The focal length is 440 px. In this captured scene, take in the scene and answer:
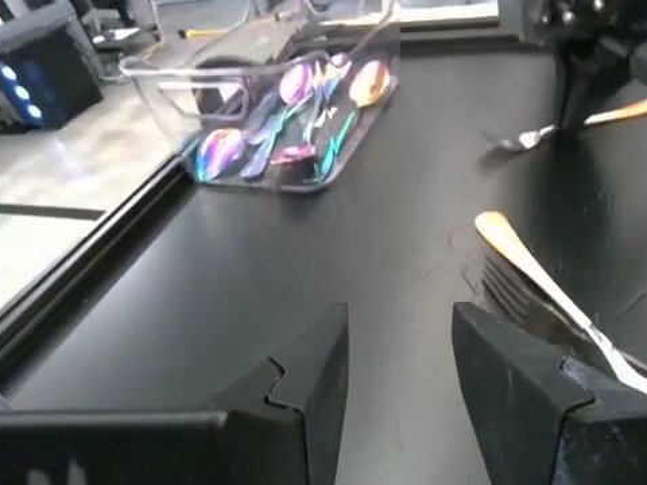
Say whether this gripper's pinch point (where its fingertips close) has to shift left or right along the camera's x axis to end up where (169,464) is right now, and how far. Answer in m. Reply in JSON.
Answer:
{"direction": "left", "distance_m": 0.033}

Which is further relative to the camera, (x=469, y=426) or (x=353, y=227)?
(x=353, y=227)

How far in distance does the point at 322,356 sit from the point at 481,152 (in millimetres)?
316

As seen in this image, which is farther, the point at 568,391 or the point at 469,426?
the point at 469,426

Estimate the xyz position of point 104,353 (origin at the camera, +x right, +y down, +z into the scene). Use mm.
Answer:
(-133, 68, 278)

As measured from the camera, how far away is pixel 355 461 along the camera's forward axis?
0.194m

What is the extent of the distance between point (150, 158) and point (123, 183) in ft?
0.697

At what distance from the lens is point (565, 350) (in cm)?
20.7

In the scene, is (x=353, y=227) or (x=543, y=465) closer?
(x=543, y=465)

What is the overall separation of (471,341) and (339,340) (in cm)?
2.8

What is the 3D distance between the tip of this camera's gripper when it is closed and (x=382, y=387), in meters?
0.122

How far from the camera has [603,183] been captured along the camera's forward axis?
290mm

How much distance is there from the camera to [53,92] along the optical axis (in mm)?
2728

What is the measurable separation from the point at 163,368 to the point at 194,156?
19.6 cm

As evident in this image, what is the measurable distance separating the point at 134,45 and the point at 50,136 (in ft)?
3.870

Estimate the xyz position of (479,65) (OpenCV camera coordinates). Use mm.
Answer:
(173, -197, 472)

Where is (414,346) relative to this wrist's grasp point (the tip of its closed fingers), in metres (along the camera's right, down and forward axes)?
(0.029, 0.036, 0.122)

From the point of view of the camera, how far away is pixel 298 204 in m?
0.350

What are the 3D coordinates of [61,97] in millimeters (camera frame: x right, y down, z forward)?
(-1582, -880, 2785)

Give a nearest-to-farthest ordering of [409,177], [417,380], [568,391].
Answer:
[568,391] < [417,380] < [409,177]

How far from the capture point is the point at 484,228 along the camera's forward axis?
0.920 feet

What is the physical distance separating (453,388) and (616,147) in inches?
9.57

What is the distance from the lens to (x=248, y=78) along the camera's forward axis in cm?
30.4

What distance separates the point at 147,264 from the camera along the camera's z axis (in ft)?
1.095

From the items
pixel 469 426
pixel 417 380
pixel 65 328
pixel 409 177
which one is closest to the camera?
pixel 469 426

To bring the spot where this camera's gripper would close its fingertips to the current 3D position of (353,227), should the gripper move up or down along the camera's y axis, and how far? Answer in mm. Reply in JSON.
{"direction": "up", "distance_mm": 31}

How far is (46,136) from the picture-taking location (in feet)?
9.115
